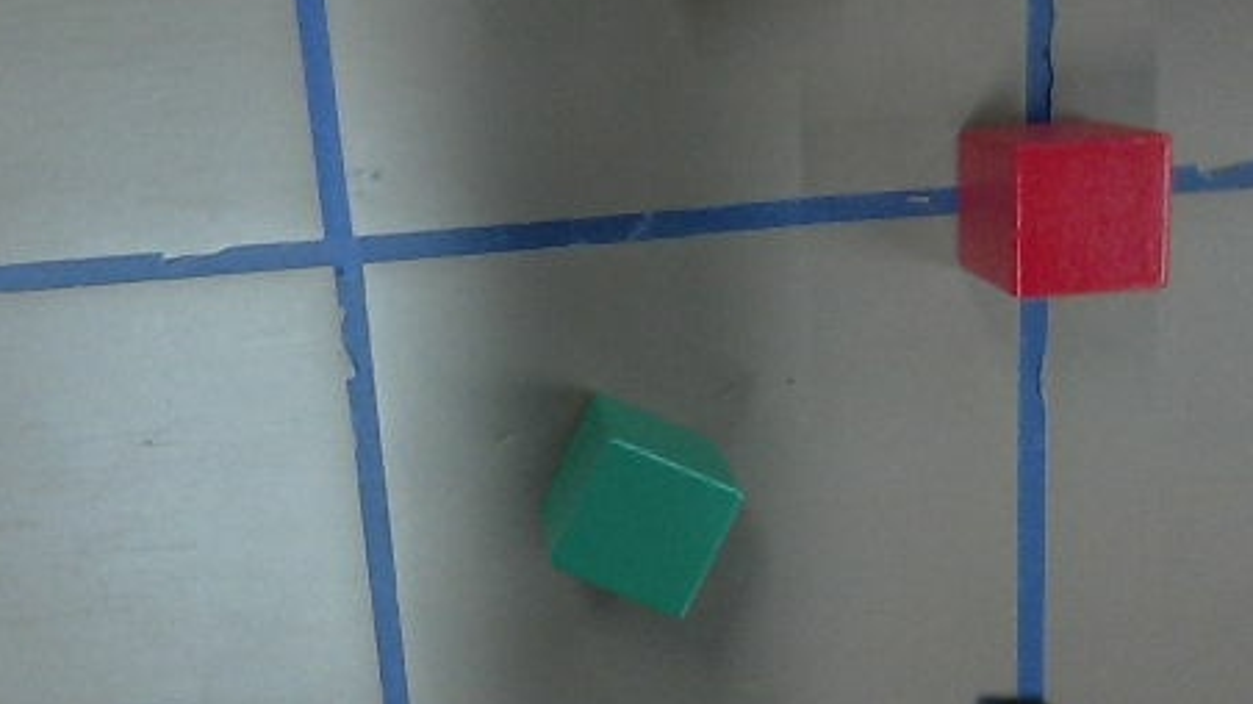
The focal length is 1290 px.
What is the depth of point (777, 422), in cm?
46.3
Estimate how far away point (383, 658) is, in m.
0.481
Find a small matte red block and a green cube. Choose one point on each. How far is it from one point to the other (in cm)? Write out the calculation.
Small matte red block: at (1063, 198), depth: about 39.7 cm
Green cube: at (644, 503), depth: about 41.4 cm
Offset in the image plane: about 16.0 cm
Depth offset = 41.4 - 39.7 = 1.7 cm
Total distance = sqrt(offset in the image plane^2 + depth offset^2) = sqrt(16.0^2 + 1.7^2) = 16.1 cm
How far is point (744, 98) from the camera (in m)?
0.438
